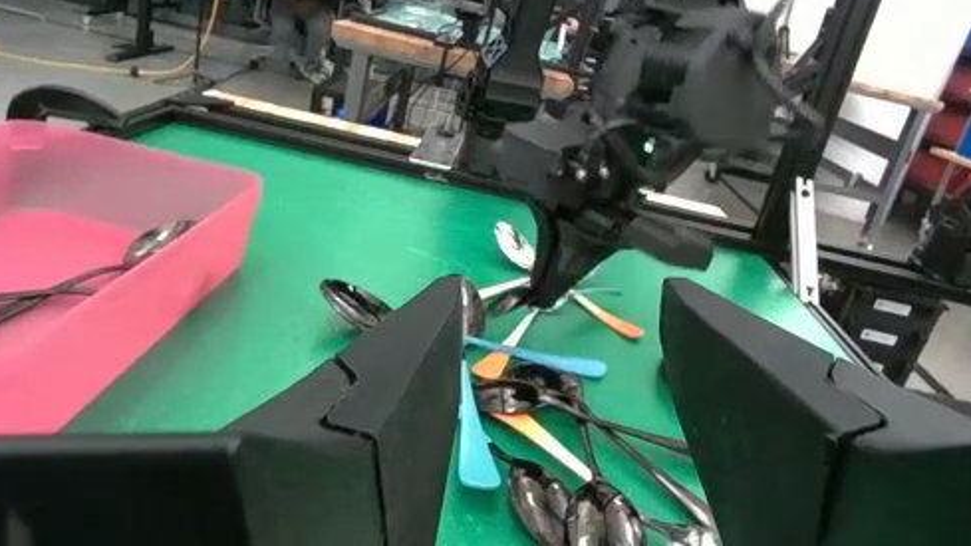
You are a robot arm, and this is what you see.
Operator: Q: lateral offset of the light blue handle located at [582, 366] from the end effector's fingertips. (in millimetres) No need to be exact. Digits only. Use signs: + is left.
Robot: -43
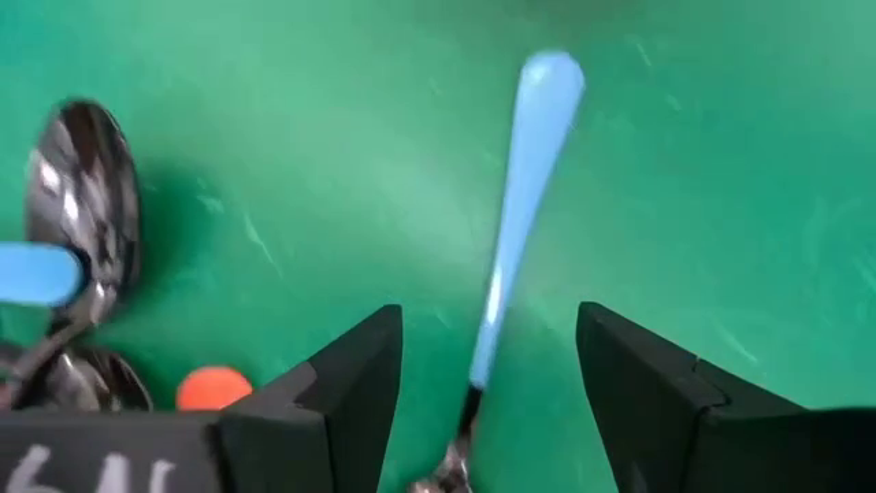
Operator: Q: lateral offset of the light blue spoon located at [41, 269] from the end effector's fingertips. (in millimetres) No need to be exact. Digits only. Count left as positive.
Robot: 124
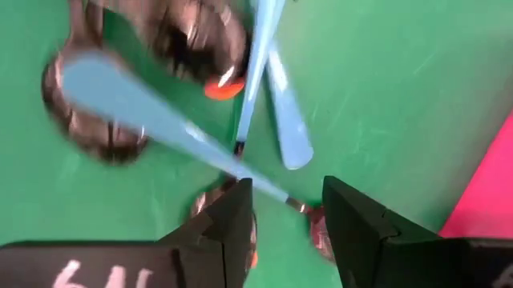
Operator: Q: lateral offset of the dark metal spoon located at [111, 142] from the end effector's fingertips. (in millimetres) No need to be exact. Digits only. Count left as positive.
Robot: 75
